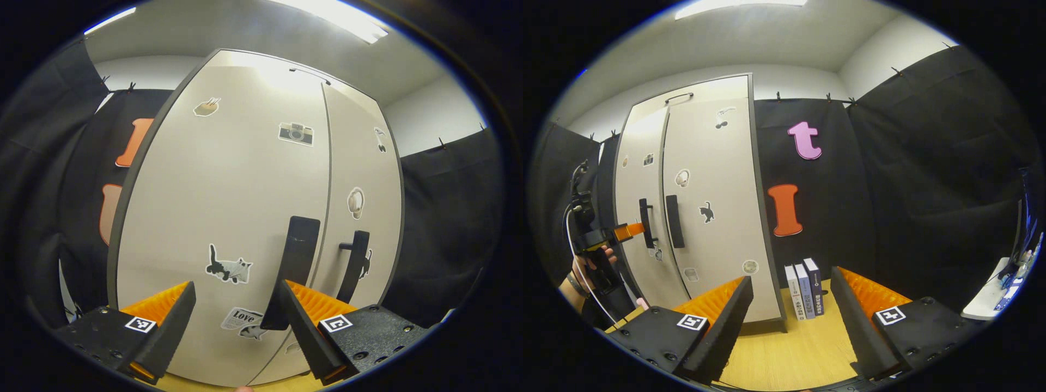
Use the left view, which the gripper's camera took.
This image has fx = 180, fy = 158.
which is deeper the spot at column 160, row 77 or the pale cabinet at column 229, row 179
The spot at column 160, row 77.

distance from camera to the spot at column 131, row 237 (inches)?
6.8 in.

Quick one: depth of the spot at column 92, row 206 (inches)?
19.5 in.

